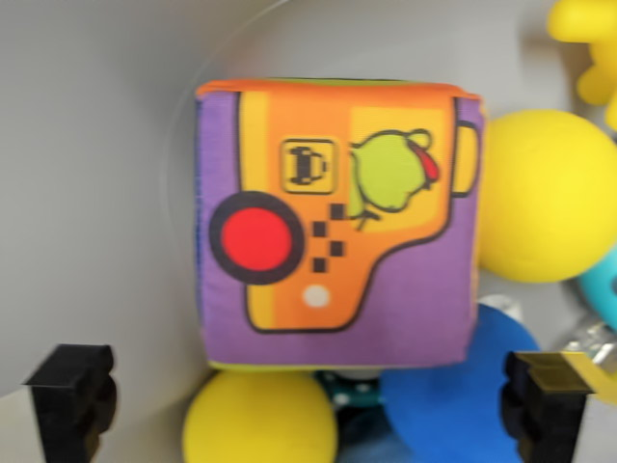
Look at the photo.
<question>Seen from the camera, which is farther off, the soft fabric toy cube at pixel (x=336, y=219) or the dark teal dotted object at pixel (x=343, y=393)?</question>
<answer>the dark teal dotted object</answer>
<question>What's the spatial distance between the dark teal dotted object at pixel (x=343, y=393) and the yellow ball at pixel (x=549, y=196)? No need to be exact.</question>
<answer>13 cm</answer>
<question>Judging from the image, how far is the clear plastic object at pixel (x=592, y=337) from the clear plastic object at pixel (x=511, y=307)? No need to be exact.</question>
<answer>4 cm</answer>
